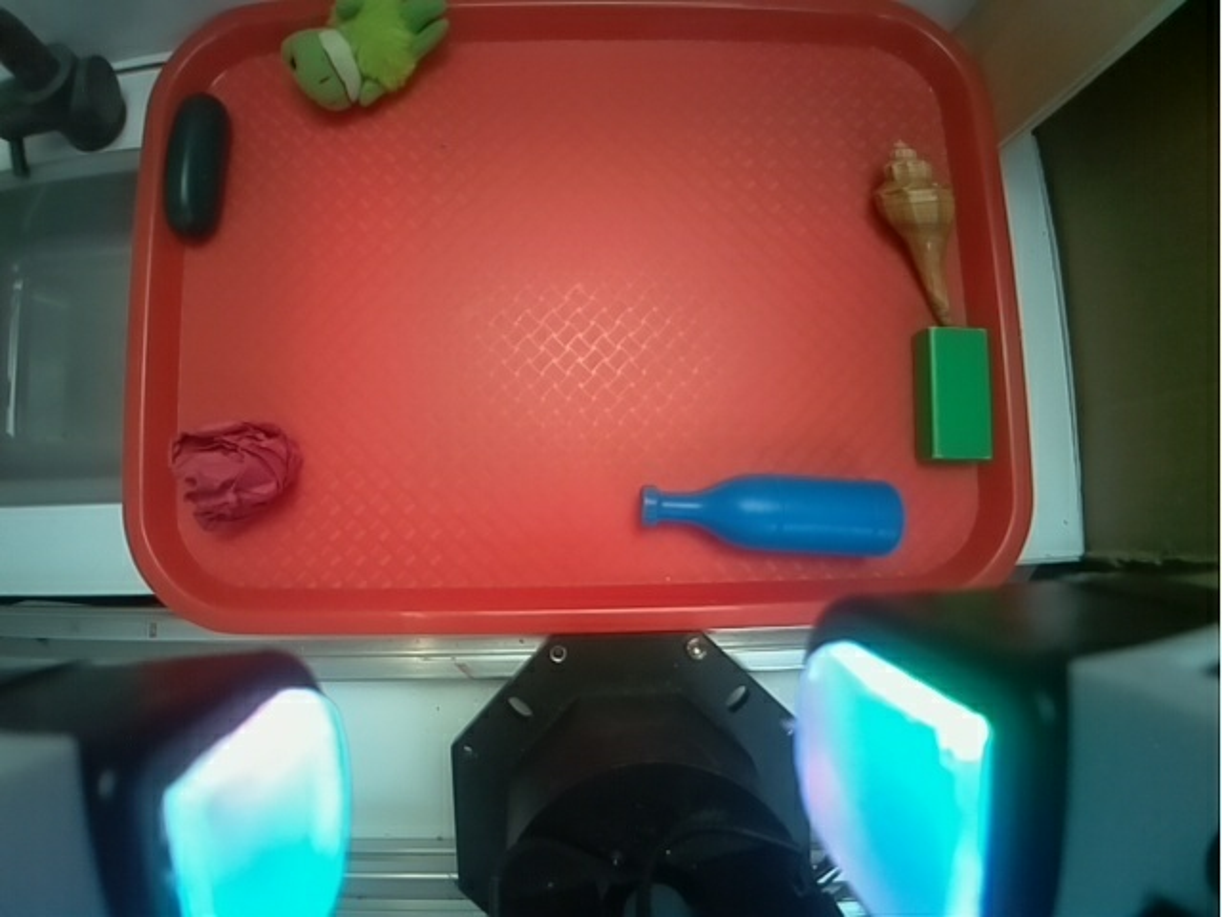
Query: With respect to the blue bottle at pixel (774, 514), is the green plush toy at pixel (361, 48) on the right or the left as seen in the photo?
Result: left
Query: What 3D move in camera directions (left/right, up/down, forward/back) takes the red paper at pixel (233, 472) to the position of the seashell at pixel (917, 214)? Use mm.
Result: right 299; up 122; forward 43
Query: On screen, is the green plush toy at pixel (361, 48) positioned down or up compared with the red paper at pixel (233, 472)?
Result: up
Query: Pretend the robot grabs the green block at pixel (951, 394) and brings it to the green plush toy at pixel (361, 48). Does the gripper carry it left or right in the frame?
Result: left
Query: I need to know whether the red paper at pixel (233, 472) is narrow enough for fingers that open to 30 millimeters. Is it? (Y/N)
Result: N
